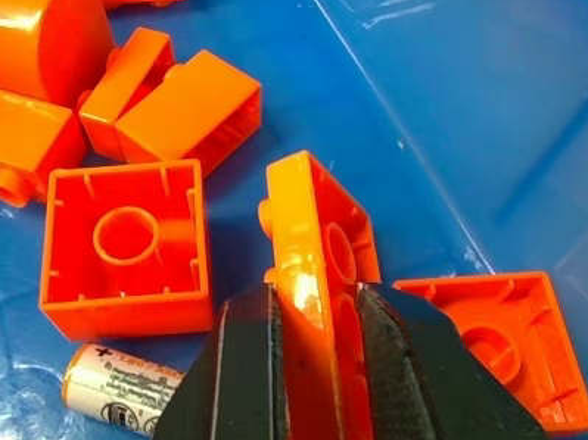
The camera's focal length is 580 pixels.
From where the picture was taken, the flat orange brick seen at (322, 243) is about 0.104 metres away.
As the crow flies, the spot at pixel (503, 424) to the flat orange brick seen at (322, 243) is 0.047 metres.
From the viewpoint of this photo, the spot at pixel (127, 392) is 0.105 metres away.
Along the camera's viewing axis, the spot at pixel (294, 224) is 0.107 metres out.
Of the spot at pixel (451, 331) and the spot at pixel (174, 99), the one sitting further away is the spot at pixel (174, 99).
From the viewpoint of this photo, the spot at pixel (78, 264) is 0.116 metres away.
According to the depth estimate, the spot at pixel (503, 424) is 0.065 metres from the camera.
